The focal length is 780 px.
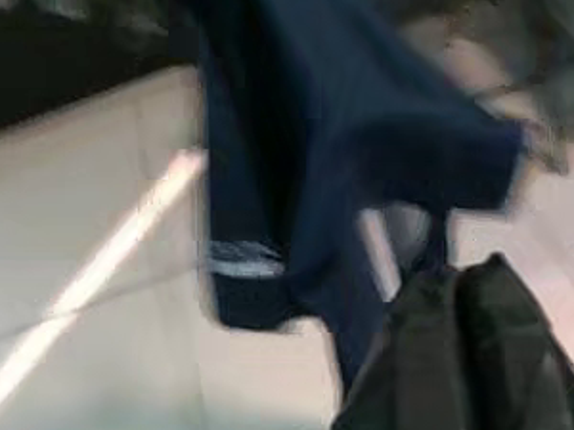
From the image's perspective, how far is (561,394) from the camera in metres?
0.073

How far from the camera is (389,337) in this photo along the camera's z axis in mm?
81

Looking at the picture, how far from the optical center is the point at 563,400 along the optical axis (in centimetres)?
7.3

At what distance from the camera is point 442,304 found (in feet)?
0.275
